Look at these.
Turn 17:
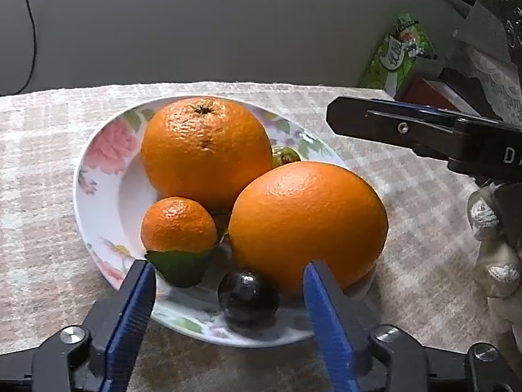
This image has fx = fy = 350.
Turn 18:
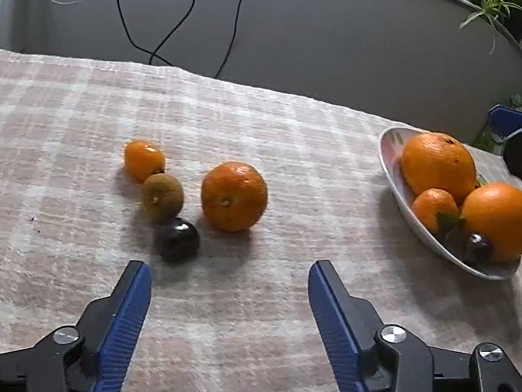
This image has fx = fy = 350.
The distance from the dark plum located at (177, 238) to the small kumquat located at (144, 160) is 5.9 centimeters.
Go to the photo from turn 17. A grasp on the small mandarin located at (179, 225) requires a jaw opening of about 3.6 centimeters.
